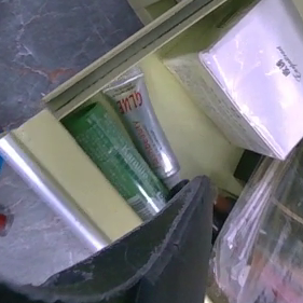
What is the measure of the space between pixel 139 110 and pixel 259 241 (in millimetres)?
81

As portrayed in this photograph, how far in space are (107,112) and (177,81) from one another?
0.123 ft

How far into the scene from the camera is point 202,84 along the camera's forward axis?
194 millimetres

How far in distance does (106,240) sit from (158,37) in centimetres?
7.2

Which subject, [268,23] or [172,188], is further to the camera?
[172,188]

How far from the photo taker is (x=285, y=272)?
22.4 cm

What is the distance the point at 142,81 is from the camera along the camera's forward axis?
8.53 inches

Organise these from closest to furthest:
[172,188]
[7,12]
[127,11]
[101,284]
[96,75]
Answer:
[101,284]
[96,75]
[172,188]
[7,12]
[127,11]

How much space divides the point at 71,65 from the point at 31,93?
0.027m

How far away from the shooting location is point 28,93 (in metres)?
0.278

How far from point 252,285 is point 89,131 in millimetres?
99

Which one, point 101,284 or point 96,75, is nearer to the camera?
point 101,284

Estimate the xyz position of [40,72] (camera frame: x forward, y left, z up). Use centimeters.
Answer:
(27.9, 5.9, 4.4)

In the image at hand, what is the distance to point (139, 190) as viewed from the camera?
20.7 cm

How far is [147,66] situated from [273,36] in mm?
62

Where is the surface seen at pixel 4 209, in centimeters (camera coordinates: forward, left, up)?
(28.0, 7.7, -3.1)

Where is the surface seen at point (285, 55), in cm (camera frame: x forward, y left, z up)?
(18.4, -5.4, 3.9)

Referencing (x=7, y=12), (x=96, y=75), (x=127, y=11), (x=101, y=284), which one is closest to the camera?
(x=101, y=284)

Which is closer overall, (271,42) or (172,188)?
(271,42)

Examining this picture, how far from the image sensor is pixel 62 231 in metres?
0.292

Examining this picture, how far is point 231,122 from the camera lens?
0.204m

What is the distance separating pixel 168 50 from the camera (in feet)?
0.696

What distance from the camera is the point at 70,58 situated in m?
0.283
